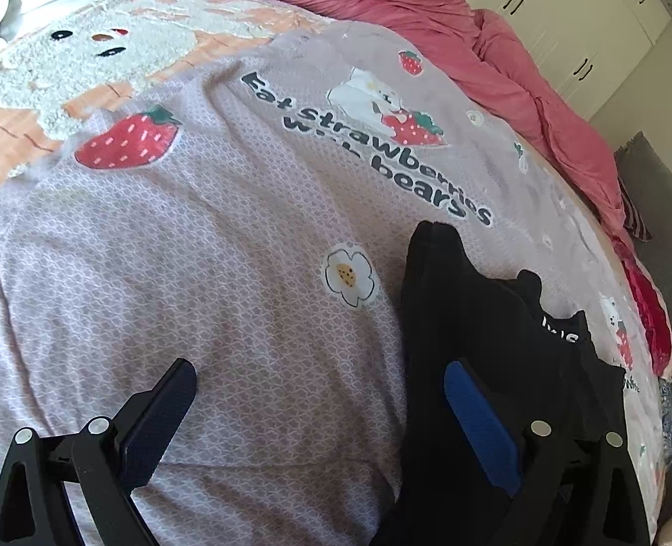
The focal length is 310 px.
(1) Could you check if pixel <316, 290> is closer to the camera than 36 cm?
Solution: Yes.
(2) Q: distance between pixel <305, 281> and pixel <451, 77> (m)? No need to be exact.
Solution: 0.80 m.
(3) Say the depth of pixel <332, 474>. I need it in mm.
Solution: 113 mm.
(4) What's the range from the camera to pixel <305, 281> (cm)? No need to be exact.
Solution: 15 cm.
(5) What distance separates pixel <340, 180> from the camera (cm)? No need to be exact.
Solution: 21 cm.
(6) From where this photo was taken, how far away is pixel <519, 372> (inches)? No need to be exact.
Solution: 7 in.
